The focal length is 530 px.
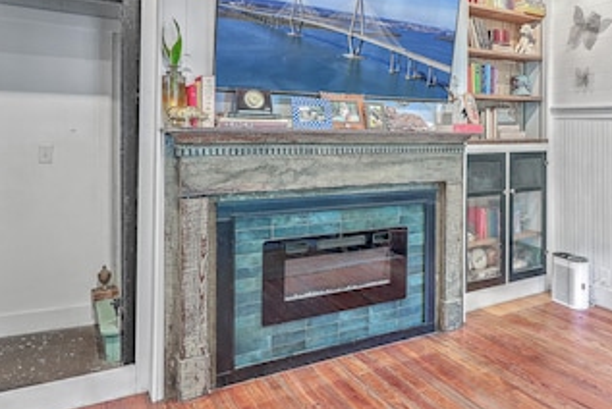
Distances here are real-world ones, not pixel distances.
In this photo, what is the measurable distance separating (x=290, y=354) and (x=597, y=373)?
65.8 inches

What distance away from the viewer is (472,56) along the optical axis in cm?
386

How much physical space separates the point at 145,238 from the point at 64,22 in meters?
1.49

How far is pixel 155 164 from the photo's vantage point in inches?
111

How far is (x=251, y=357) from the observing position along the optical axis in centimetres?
301

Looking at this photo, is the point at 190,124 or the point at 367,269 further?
the point at 367,269

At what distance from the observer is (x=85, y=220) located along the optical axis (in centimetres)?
361

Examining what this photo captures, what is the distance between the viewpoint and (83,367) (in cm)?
302

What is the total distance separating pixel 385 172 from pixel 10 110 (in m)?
2.18

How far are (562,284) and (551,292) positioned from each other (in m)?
0.25

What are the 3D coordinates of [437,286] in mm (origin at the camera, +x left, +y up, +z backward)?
(-884, -537, -3476)

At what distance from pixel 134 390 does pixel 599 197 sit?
3206mm

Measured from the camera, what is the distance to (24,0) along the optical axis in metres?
3.27

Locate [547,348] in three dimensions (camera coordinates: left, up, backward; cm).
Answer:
(-146, -86, -307)

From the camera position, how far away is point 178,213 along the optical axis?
2.80 metres

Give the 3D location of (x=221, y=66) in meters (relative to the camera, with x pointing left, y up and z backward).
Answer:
(0.42, 0.73, -2.86)

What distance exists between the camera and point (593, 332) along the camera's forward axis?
3246 mm

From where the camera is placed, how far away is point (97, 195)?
3606 millimetres

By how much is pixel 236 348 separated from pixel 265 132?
44.5 inches

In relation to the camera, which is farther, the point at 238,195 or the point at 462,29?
the point at 462,29
